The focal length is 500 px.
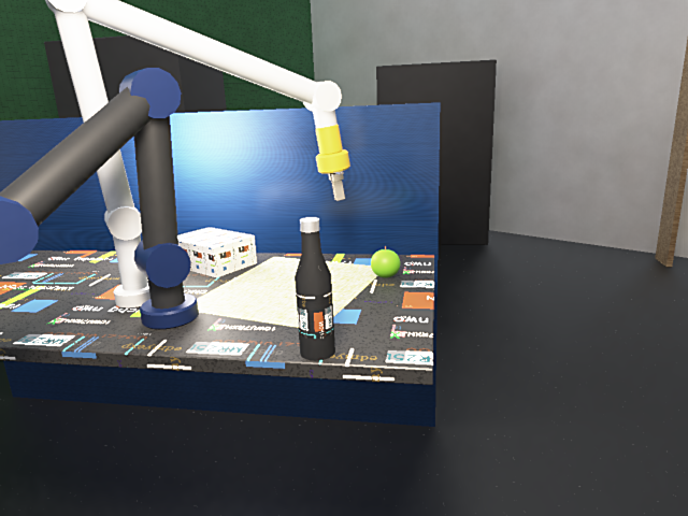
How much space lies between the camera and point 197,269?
1.298 m

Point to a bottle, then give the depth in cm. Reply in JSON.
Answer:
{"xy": [314, 296], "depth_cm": 79.8}

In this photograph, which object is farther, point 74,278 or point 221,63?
point 74,278

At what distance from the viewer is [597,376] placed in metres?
2.067

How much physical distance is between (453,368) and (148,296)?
4.793ft

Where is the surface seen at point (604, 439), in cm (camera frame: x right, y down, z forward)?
(87.5, 60.8, 169.5)

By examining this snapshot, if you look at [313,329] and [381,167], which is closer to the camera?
[313,329]

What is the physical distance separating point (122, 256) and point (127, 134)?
0.325 metres

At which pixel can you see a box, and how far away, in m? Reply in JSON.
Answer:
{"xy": [218, 251], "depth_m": 1.249}

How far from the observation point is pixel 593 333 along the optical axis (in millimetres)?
2435

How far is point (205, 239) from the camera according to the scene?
51.93 inches

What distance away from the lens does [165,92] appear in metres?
0.878

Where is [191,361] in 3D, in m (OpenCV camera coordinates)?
(-0.261, 0.178, 0.865)

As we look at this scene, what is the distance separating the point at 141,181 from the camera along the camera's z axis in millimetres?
919

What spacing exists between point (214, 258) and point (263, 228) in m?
0.455

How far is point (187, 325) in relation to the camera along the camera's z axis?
99.0 cm

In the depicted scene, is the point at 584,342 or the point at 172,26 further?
the point at 584,342

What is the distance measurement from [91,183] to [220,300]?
944mm

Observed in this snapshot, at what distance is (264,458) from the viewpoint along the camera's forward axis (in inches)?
65.81
